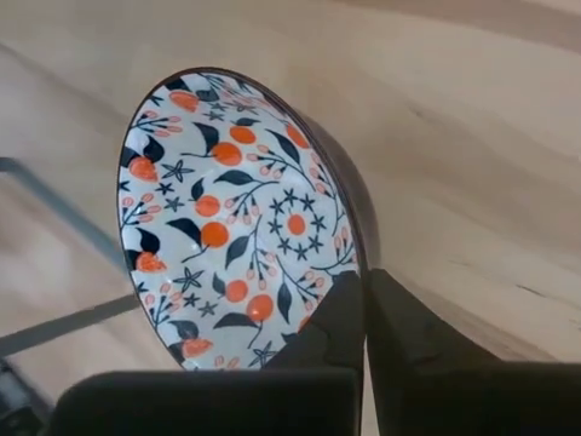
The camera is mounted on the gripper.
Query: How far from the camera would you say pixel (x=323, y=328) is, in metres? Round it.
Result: 0.07 metres
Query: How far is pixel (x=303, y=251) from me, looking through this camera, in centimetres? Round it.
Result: 16 centimetres
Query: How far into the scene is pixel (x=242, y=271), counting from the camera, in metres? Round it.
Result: 0.18 metres
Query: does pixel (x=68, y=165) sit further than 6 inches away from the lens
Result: yes
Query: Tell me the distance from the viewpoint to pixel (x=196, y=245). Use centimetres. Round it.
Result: 18 centimetres
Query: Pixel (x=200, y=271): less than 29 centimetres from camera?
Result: yes
